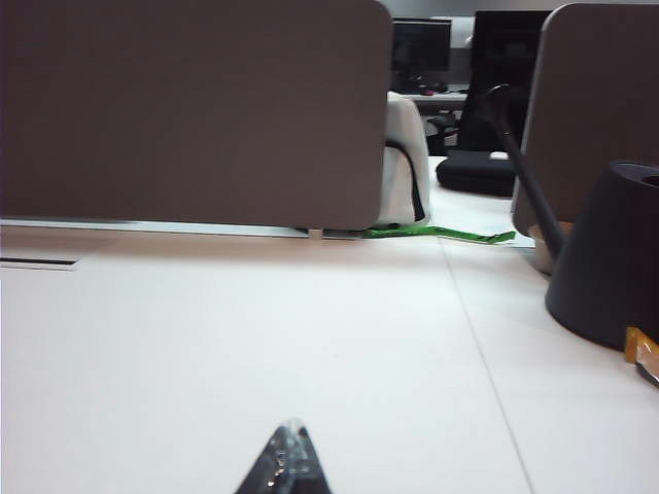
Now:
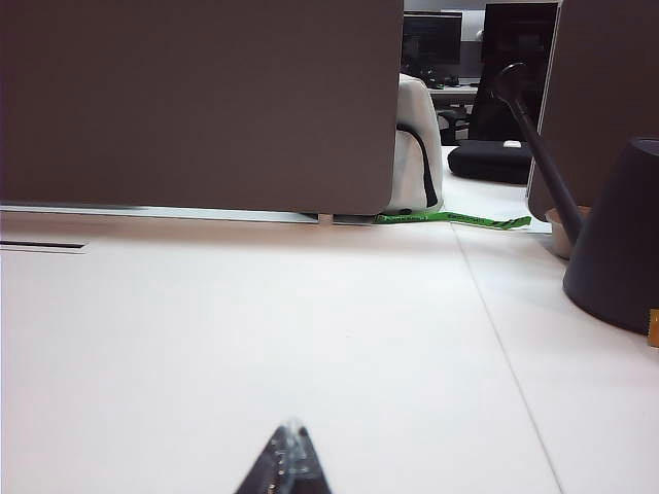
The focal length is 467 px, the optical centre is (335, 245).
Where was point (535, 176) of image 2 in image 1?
[519, 193]
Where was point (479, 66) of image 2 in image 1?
[468, 72]
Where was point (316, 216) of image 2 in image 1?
[307, 231]
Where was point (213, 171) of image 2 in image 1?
[205, 187]
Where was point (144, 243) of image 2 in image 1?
[136, 258]
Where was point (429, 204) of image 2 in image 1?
[417, 218]
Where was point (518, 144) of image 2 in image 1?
[504, 155]
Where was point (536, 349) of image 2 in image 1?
[518, 366]
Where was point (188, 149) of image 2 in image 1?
[180, 165]
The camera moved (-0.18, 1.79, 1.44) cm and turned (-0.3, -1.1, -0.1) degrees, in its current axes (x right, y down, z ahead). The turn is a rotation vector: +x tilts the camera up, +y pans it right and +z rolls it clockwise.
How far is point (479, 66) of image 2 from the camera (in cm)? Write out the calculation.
In image 1: (468, 72)
Lens distortion: small
Without the rotation = (468, 72) rotated by (0.3, 1.1, 0.1) degrees = (478, 68)
Disparity in y = 68 - 66 = 2 px, too small to triangulate
Estimated depth: about 357.8 cm
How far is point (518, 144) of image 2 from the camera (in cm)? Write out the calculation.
In image 1: (504, 155)
Lens distortion: small
Without the rotation = (504, 155) rotated by (0.3, 1.1, 0.1) degrees = (515, 152)
Disparity in y = 152 - 144 = 8 px, too small to triangulate
Estimated depth: about 111.2 cm
